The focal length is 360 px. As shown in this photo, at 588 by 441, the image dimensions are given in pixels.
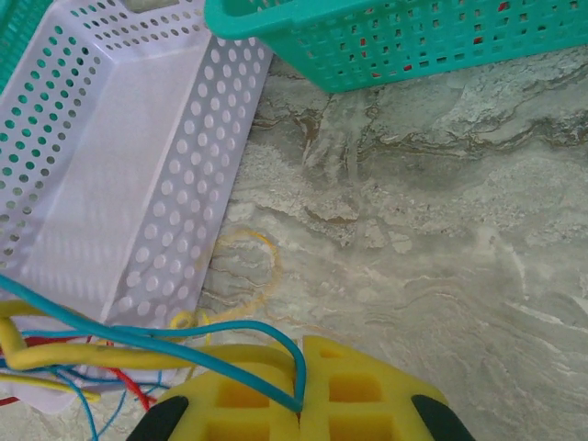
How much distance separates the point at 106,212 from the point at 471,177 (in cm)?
32.0

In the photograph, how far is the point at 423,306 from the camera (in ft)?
0.666

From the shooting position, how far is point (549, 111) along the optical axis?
0.693 feet

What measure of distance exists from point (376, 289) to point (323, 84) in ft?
0.506

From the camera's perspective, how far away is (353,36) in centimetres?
20.2

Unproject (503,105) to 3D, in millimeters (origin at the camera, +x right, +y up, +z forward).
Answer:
(131, 73, 224)

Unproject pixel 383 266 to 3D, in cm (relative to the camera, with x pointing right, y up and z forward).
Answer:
(5.4, -2.8, 22.0)

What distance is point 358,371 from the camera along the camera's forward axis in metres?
0.072

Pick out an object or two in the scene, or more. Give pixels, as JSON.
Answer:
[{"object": "blue strand", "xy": [185, 331]}]

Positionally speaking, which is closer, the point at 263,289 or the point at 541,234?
the point at 541,234

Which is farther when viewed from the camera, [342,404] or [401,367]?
[401,367]

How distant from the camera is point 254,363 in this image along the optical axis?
7.7 cm

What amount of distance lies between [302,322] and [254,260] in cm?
5.8

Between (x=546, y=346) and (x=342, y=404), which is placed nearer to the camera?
(x=342, y=404)

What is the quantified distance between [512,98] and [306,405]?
0.237 meters

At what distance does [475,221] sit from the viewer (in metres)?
0.207

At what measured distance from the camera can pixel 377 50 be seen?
0.710 ft

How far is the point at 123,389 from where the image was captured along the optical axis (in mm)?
266
